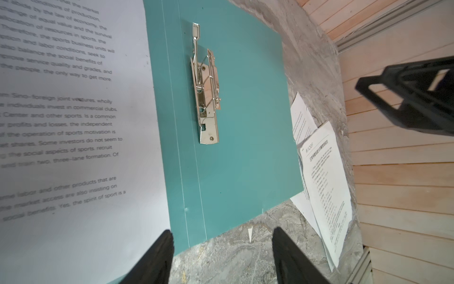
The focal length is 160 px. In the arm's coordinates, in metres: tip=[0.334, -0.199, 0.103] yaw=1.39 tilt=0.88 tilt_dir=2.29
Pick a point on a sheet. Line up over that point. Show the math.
Sheet: at (84, 211)
Going straight down, the gripper lands at: (169, 213)
Error right in the picture ≈ -0.067 m
Error up in the picture ≈ 0.009 m
Picture right, in the arm's axes = (cos(yaw), sin(yaw)) = (cos(1.39), sin(1.39)) = (0.180, 0.984)
Picture up, in the arm's axes = (-sin(yaw), cos(yaw)) = (-0.984, 0.180)
Move = error right × picture right + error up × picture up = -0.067 × (0.180, 0.984) + 0.009 × (-0.984, 0.180) = (-0.021, -0.064) m
Target = tip + move = (0.334, -0.199) + (-0.021, -0.064) = (0.313, -0.263) m
Length of the move = √((-0.021)² + (-0.064)²) = 0.067 m
Lined up to begin with (within 0.02 m)? 0.067 ≥ 0.02, so no
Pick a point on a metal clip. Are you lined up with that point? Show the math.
Metal clip: at (204, 72)
Going straight down, the gripper lands at: (169, 213)
Error right in the picture ≈ 0.032 m
Error up in the picture ≈ 0.156 m
Picture right, in the arm's axes = (cos(yaw), sin(yaw)) = (cos(1.39), sin(1.39)) = (0.180, 0.984)
Picture up, in the arm's axes = (-sin(yaw), cos(yaw)) = (-0.984, 0.180)
Move = error right × picture right + error up × picture up = 0.032 × (0.180, 0.984) + 0.156 × (-0.984, 0.180) = (-0.148, 0.060) m
Target = tip + move = (0.334, -0.199) + (-0.148, 0.060) = (0.186, -0.139) m
Length of the move = √((-0.148)² + 0.060²) = 0.160 m
Lined up (within 0.02 m)? 0.160 ≥ 0.02, so no
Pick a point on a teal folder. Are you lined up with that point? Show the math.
Teal folder: at (227, 179)
Going straight down, the gripper lands at: (169, 213)
Error right in the picture ≈ 0.077 m
Error up in the picture ≈ 0.030 m
Picture right, in the arm's axes = (cos(yaw), sin(yaw)) = (cos(1.39), sin(1.39)) = (0.180, 0.984)
Picture up, in the arm's axes = (-sin(yaw), cos(yaw)) = (-0.984, 0.180)
Move = error right × picture right + error up × picture up = 0.077 × (0.180, 0.984) + 0.030 × (-0.984, 0.180) = (-0.016, 0.081) m
Target = tip + move = (0.334, -0.199) + (-0.016, 0.081) = (0.318, -0.118) m
Length of the move = √((-0.016)² + 0.081²) = 0.083 m
Lined up (within 0.02 m)? 0.083 ≥ 0.02, so no
